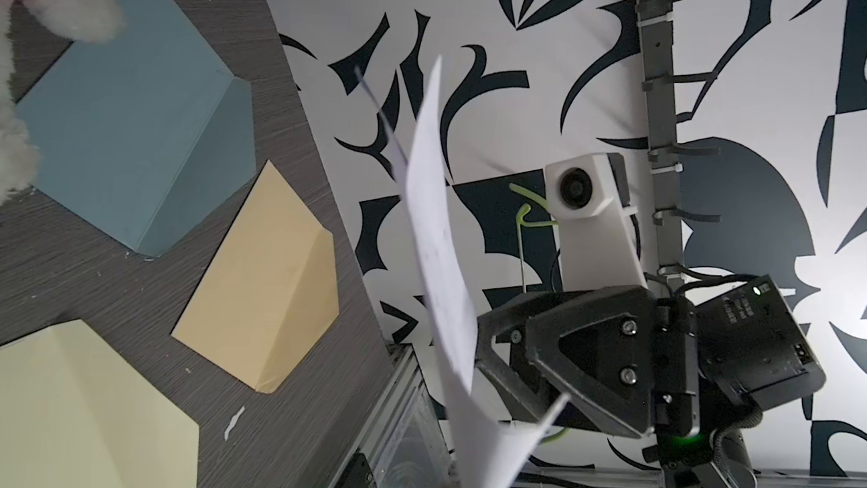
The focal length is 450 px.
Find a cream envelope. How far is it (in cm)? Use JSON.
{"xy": [261, 311], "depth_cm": 49.4}
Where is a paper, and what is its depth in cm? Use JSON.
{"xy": [11, 478], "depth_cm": 28.3}
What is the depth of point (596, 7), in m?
0.518
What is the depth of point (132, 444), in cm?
35.5
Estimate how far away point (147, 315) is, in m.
0.377
